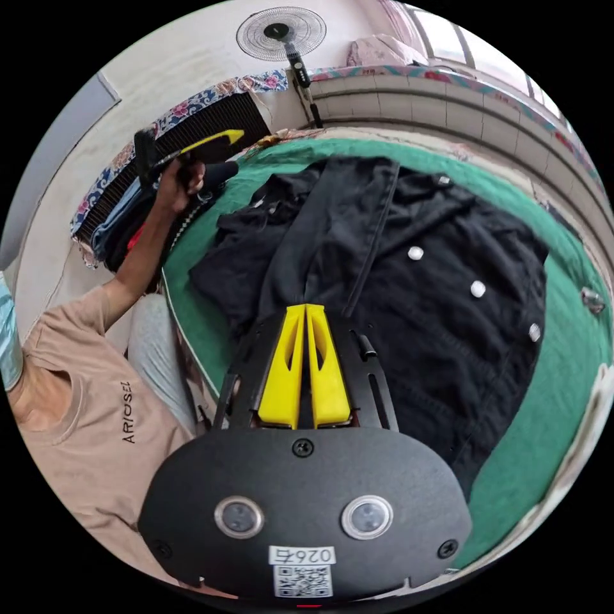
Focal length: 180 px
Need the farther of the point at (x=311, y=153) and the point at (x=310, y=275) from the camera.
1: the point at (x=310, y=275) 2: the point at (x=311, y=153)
2: the point at (x=311, y=153)
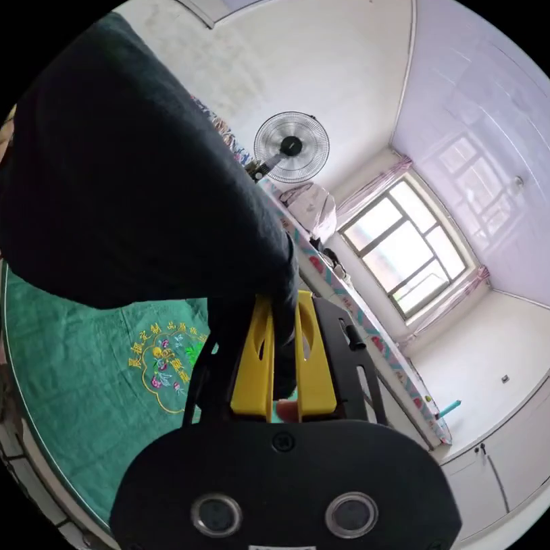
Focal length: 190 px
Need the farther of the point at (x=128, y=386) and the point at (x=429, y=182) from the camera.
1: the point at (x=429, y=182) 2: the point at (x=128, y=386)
1: the point at (x=429, y=182)
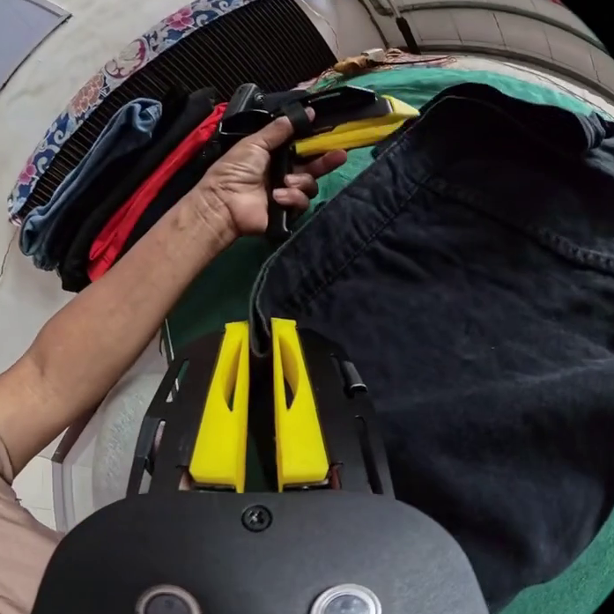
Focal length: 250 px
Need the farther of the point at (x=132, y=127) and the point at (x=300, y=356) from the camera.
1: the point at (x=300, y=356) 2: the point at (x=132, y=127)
2: the point at (x=132, y=127)
